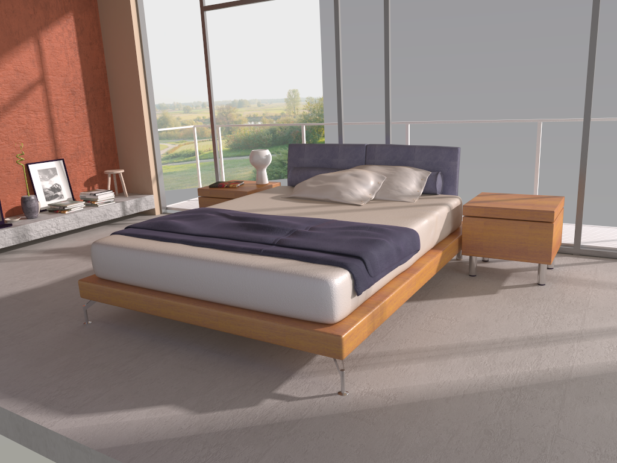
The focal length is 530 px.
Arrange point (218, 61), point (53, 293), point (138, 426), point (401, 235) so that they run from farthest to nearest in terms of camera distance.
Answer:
point (218, 61), point (53, 293), point (401, 235), point (138, 426)

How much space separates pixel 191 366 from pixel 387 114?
3189mm

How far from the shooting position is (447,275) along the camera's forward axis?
4156 millimetres

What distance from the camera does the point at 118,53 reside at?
659 cm

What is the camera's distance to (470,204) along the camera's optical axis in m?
3.98

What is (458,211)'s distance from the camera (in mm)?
4202

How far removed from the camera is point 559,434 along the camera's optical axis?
2214 millimetres

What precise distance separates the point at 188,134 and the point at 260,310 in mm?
21531

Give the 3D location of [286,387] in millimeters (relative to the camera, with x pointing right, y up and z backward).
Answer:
(-110, -780, -2667)

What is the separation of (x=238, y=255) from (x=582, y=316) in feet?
7.07

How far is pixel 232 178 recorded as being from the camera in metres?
24.3

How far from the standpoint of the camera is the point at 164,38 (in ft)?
72.5

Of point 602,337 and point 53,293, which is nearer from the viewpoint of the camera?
point 602,337

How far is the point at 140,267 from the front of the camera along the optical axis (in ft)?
10.5

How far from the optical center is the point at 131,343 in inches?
128

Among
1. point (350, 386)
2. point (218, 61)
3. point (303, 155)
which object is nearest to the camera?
point (350, 386)

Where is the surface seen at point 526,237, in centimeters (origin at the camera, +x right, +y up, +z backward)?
(155, -4, -379)

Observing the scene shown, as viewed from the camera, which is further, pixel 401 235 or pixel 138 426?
pixel 401 235

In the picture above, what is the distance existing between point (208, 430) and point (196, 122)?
72.5 feet

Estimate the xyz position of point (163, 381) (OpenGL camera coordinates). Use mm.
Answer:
(-755, -783, -2783)

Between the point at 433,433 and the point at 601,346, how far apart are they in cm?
128

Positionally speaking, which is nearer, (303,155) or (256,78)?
(303,155)

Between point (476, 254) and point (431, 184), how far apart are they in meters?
0.70
